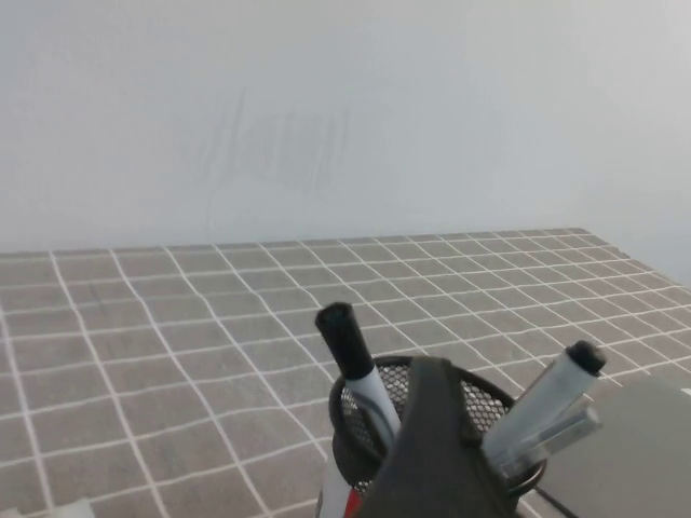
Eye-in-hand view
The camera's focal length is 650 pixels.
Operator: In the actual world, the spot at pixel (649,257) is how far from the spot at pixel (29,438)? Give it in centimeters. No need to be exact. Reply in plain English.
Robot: Around 94cm, point to point.
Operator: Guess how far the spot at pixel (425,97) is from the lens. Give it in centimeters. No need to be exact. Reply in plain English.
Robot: I'd estimate 69cm.
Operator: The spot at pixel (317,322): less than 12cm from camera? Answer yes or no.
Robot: No.
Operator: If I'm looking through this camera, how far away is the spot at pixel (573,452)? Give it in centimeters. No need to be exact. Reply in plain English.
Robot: I'd estimate 43cm.
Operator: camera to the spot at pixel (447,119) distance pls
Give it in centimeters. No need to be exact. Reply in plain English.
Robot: Roughly 72cm from the viewpoint.
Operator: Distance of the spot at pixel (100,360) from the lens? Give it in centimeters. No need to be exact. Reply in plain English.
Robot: Maybe 43cm.
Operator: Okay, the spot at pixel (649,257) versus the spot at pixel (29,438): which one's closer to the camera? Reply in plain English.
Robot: The spot at pixel (29,438) is the nearer one.
